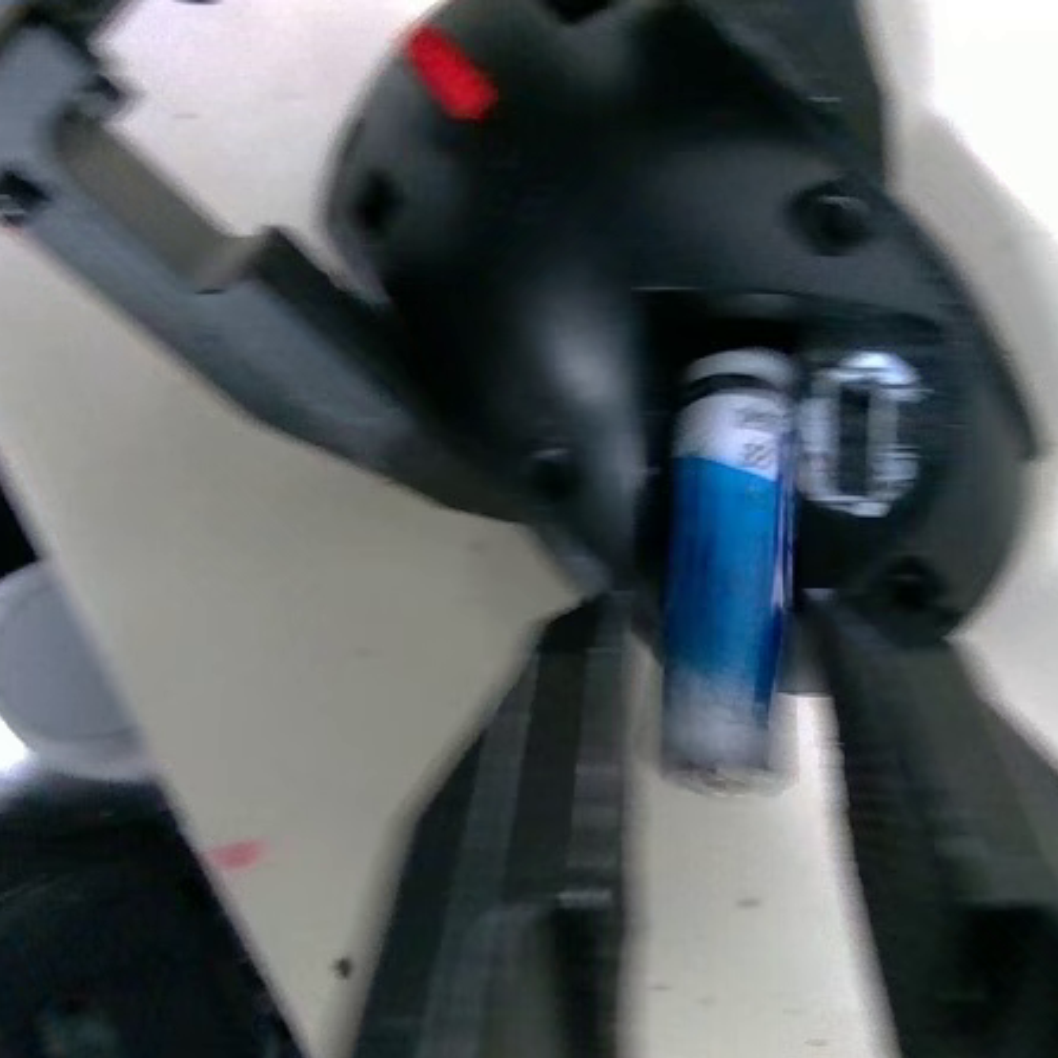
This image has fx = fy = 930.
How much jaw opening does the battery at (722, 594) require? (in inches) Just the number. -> 0.5
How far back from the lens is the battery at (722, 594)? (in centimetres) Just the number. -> 9.4
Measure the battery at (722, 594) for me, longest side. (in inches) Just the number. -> 1.6
